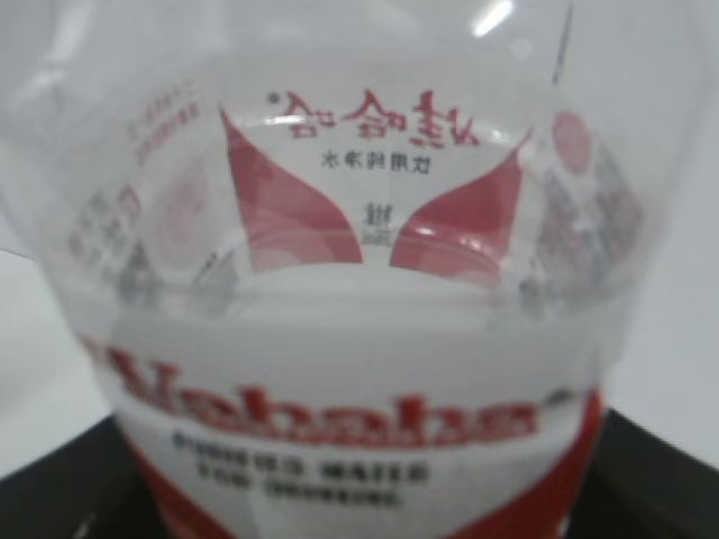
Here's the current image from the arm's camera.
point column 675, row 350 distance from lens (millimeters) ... 348
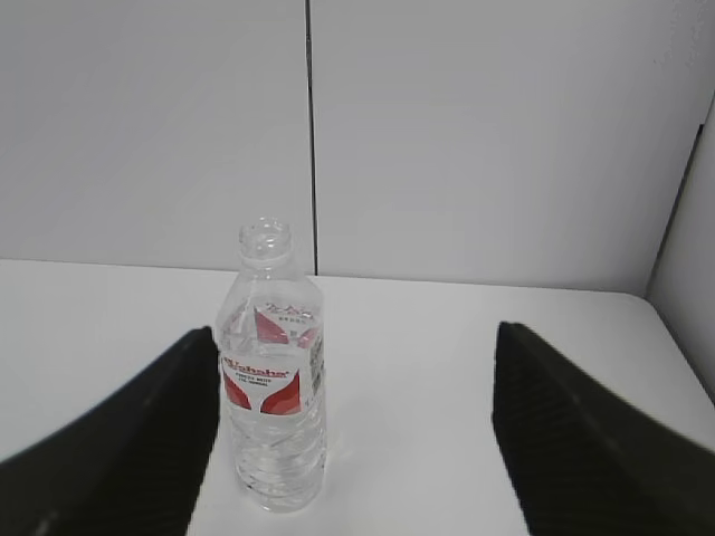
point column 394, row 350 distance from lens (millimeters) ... 543
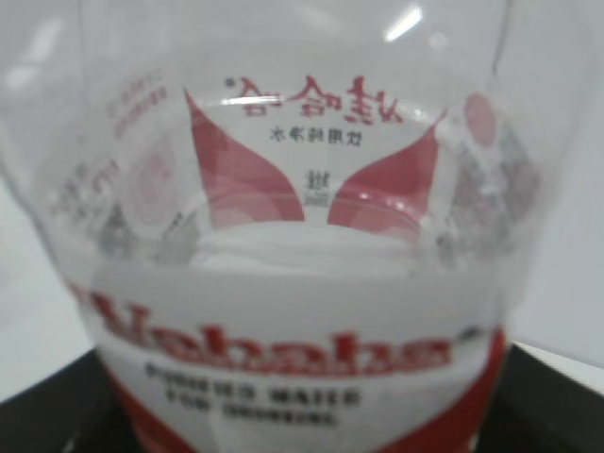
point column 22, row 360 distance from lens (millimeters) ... 332
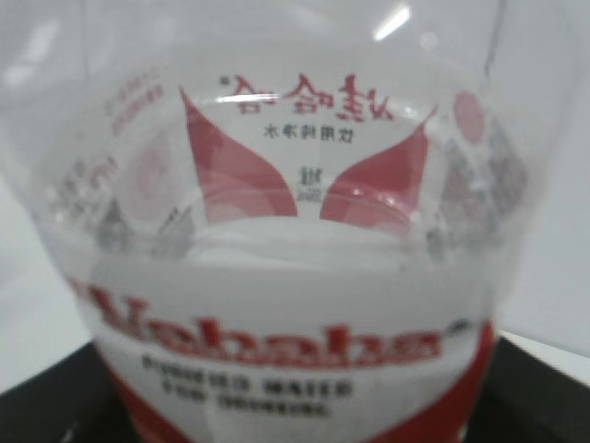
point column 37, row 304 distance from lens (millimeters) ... 383
